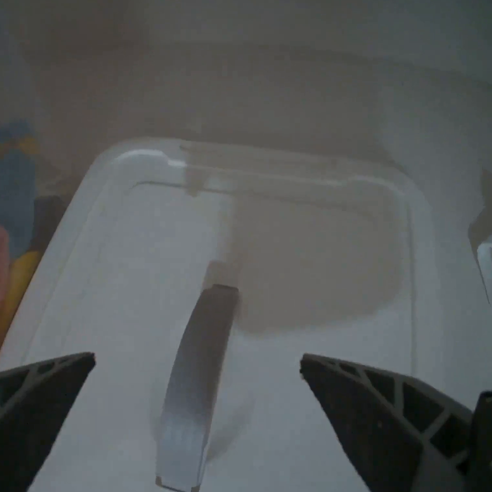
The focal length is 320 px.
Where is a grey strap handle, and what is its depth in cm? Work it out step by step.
Position in the image: (195, 382)
Opposite edges: (168, 382), (217, 392)
Size in the image = √((217 − 168)² + (392 − 382)²) = 50 px
Real size ≈ 2.6 cm
Distance from the camera = focal length × real size / size in the image = 320 × 2.6 / 50 = 16.6 cm
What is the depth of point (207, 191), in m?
0.268
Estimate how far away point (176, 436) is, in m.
0.155
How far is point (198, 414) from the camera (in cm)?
15.5
